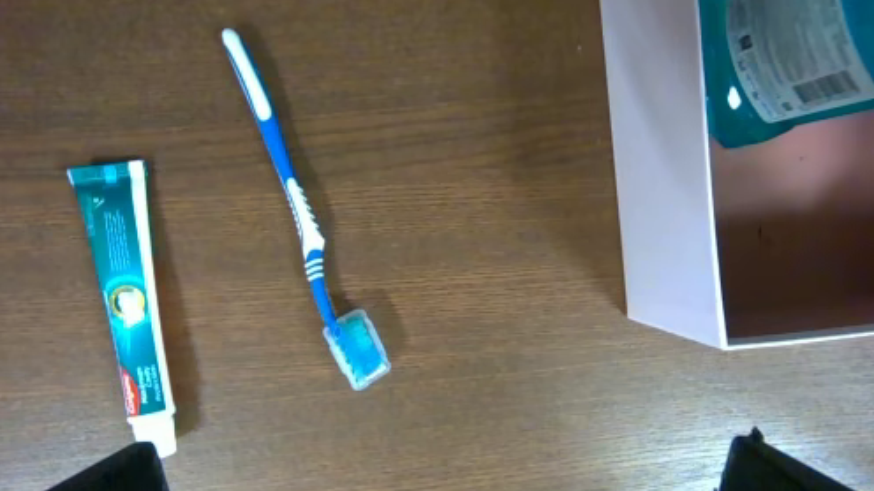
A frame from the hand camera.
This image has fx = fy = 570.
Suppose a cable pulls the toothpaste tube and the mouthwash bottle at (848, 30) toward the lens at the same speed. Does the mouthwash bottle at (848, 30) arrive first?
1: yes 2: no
1

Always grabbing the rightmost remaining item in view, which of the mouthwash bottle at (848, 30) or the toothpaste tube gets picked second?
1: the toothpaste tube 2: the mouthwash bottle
1

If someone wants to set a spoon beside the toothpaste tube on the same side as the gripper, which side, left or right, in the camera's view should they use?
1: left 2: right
2

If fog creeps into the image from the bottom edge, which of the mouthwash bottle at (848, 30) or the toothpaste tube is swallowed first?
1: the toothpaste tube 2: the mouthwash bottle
1

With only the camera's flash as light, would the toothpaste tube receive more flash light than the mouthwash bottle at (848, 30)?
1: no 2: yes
1

